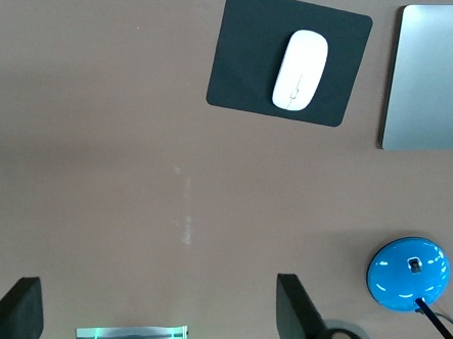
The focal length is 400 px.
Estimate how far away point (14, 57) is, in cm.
53.5
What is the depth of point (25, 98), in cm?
55.3
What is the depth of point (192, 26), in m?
0.535
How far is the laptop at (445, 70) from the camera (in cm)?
60.1
